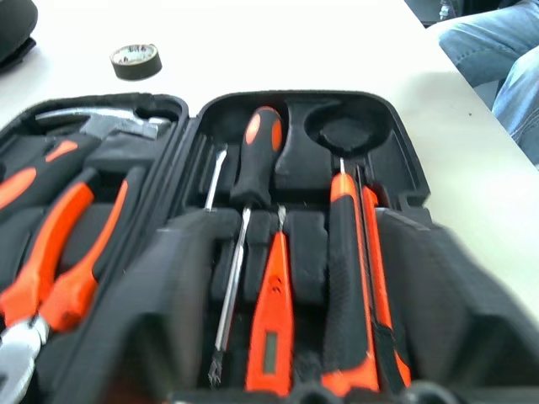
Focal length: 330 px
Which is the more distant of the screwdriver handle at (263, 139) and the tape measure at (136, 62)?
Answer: The tape measure
